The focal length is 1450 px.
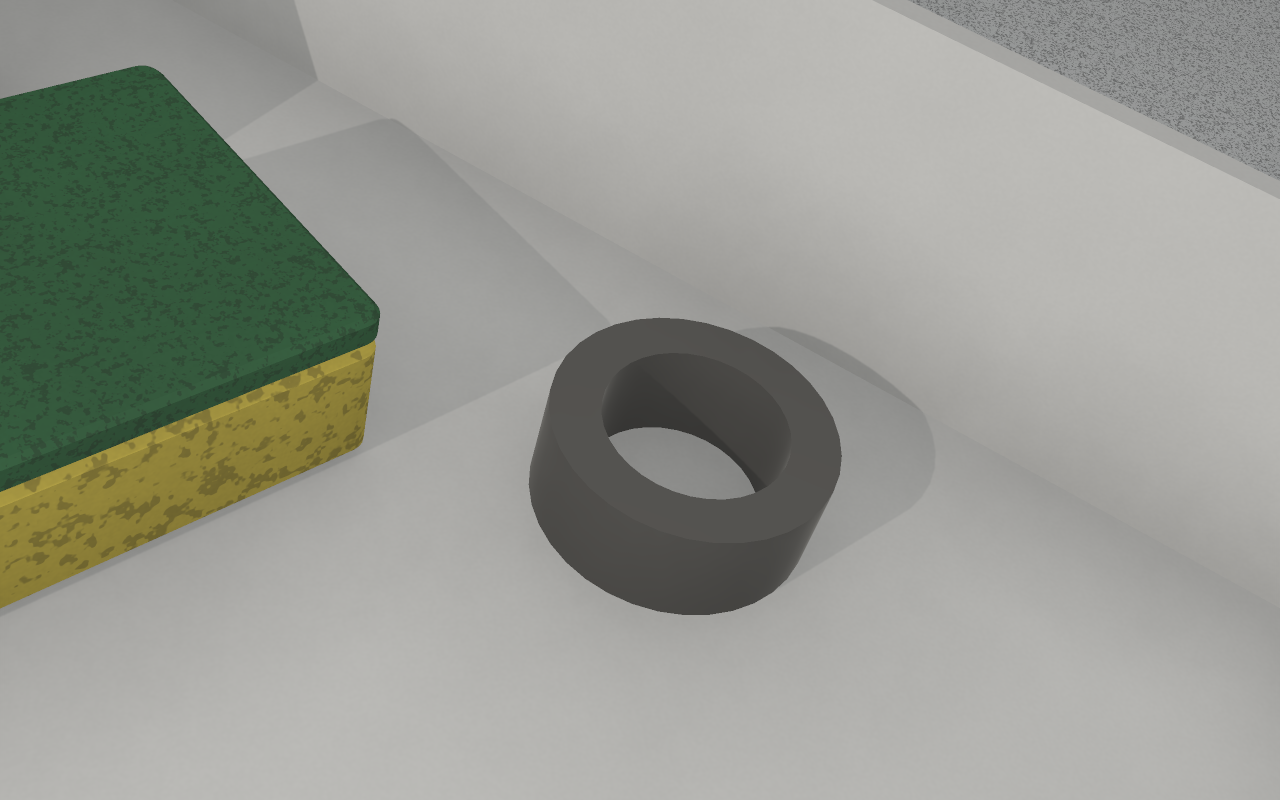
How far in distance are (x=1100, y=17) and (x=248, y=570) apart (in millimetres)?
1988

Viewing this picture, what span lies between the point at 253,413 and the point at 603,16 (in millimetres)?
101

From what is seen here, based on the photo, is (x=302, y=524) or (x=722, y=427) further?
(x=722, y=427)

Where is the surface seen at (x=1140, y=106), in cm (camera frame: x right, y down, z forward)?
(64.1, -37.6, 185.2)

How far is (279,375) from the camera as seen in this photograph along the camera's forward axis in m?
0.211

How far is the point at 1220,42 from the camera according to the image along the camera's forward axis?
2.028m

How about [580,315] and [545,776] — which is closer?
[545,776]

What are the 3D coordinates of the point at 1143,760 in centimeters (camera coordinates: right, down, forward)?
(8.1, 5.8, 23.3)

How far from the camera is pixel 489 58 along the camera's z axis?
0.924 ft

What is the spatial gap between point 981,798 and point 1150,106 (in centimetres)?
179.8

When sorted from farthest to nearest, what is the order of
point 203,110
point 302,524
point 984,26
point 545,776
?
point 984,26 > point 203,110 > point 302,524 > point 545,776

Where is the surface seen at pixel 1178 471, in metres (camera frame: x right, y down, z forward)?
(0.096, 0.013, 0.258)

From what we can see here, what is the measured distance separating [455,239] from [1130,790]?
0.513 feet

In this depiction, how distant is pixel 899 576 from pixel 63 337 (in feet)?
0.456

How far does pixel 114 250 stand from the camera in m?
0.215

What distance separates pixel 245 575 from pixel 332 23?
0.425ft

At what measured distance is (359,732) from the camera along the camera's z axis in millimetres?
205

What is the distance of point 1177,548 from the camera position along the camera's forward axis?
0.268 meters

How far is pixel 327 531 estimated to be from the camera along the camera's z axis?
8.97 inches

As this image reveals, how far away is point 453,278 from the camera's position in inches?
10.81

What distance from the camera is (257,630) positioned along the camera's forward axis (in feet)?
0.698

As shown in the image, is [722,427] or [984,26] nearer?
[722,427]

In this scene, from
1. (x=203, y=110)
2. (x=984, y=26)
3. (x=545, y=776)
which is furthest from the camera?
(x=984, y=26)
